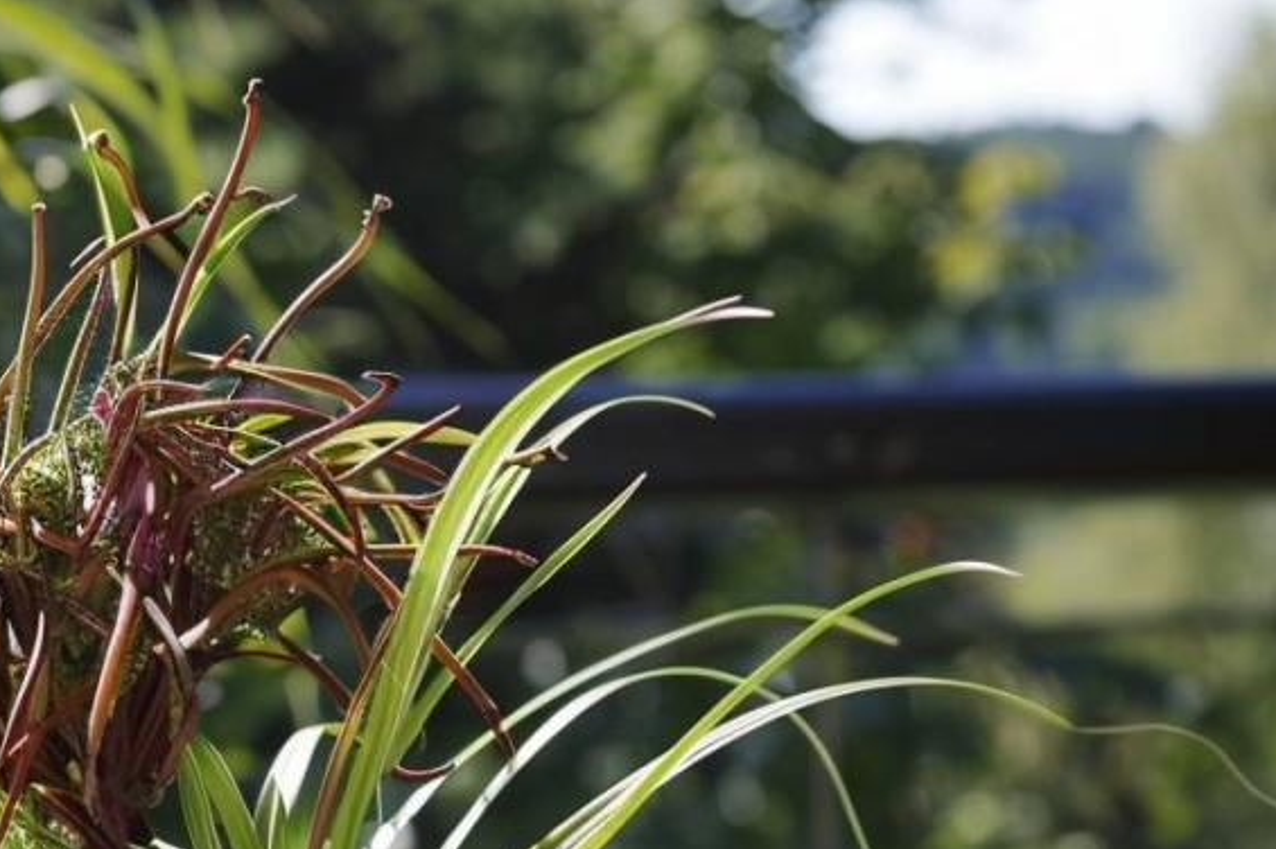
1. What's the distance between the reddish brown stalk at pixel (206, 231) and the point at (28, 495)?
The real-world distance between the reddish brown stalk at pixel (206, 231) and the point at (28, 495) is approximately 2.8 inches.
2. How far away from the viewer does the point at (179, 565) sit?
The scene depth at the point at (179, 565) is 34.6 inches.
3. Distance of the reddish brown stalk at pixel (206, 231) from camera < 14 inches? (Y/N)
N
